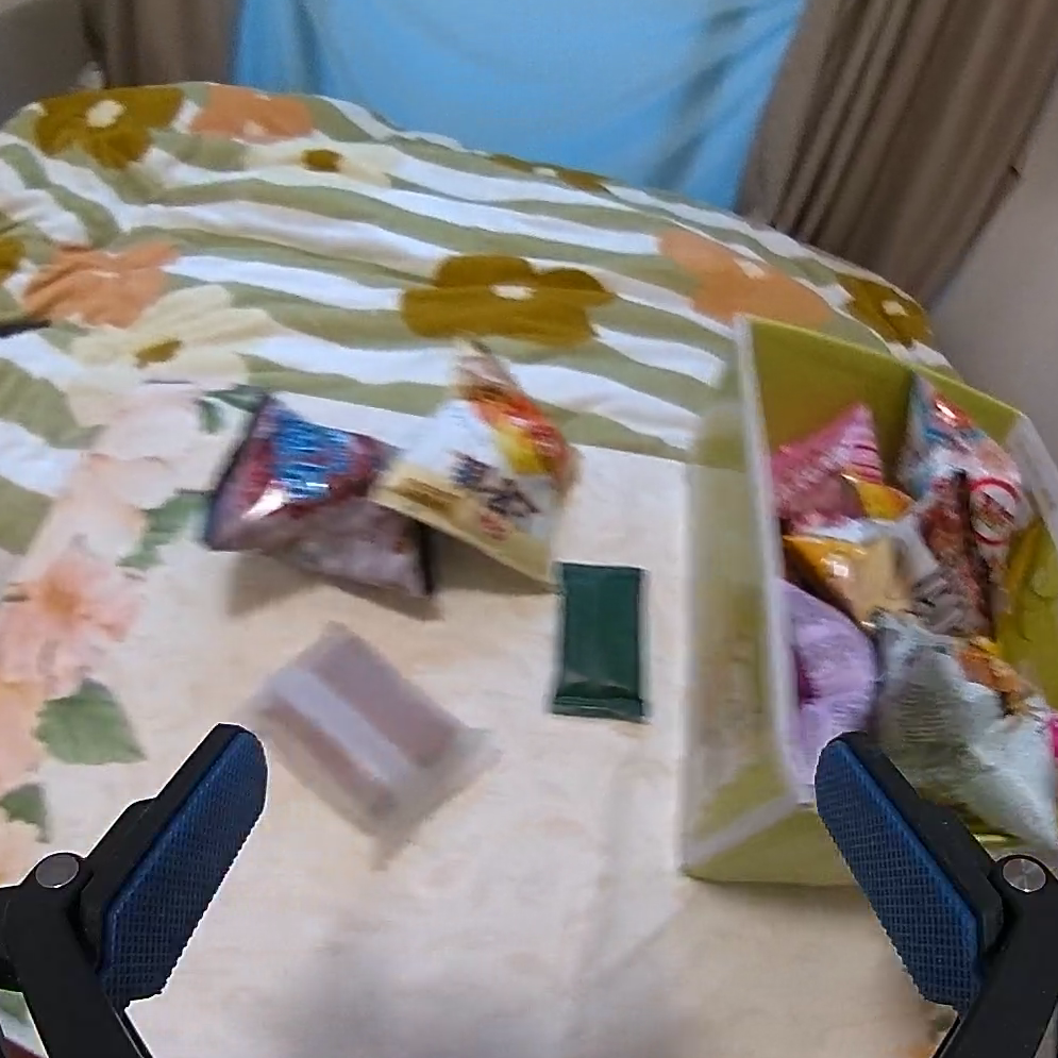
### Starting above the pale flat packet at (x=375, y=738), does the gripper need to move left in the image to reach the dark green packet at (x=601, y=639)?
no

### Which way should the camera turn, right or left, for the dark purple bag at (x=317, y=499) to still be visible after whatever is at the centre of the current view has left the frame?
left

